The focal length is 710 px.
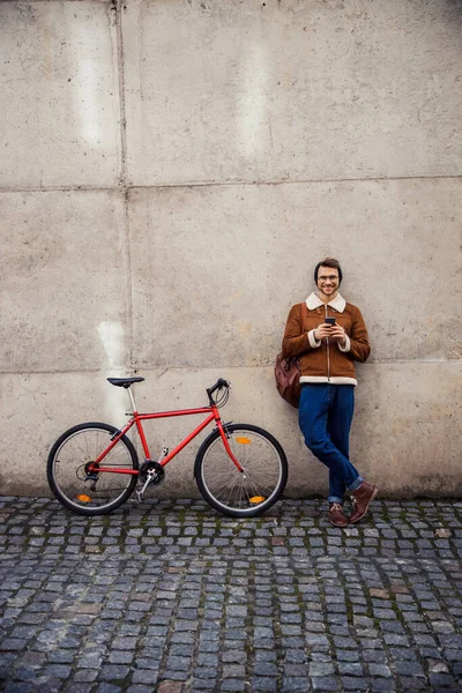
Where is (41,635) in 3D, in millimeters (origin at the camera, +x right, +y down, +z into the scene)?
(-1106, 1684, 4113)

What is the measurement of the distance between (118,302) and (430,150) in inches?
122

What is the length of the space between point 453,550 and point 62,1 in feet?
18.6

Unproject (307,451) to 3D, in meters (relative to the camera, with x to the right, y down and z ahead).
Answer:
(0.71, 0.97, 6.53)

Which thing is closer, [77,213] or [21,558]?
[21,558]

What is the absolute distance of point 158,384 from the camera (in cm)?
649

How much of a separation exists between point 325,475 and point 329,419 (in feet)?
2.39

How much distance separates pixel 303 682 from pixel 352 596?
3.42 ft

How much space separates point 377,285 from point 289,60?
2.15m

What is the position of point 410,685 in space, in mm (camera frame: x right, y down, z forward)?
(922, 1740, 3627)

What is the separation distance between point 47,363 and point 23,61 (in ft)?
8.94

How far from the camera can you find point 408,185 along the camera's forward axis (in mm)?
6293

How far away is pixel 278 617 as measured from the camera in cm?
434

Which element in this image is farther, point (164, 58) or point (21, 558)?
point (164, 58)

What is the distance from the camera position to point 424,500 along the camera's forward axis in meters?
6.46

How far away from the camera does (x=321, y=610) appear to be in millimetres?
4422

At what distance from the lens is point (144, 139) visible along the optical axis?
636 centimetres

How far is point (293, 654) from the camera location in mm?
3922

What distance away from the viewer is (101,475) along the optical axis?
20.6ft

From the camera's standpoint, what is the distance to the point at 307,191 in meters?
6.33

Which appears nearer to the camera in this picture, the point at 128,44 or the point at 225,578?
the point at 225,578
